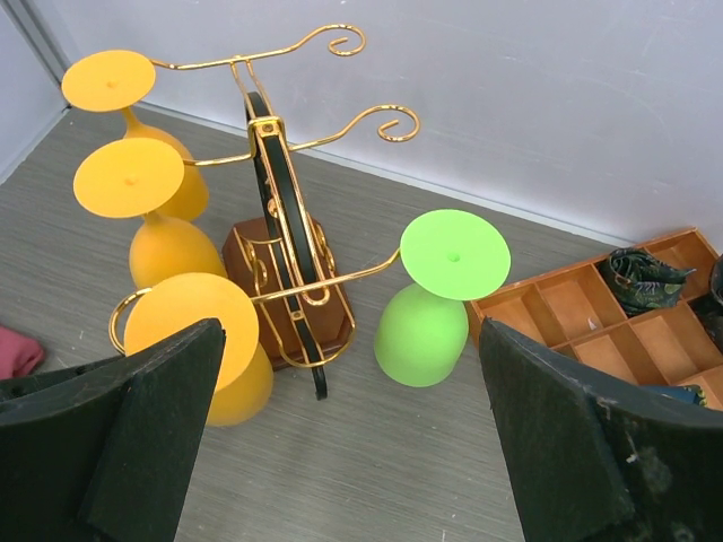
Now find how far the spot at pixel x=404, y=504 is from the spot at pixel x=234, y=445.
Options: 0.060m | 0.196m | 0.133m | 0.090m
0.196m
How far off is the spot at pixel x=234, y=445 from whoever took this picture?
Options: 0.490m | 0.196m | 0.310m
0.490m
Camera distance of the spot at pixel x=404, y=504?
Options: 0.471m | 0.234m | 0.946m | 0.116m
0.471m
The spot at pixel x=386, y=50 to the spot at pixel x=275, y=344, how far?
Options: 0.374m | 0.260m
0.374m
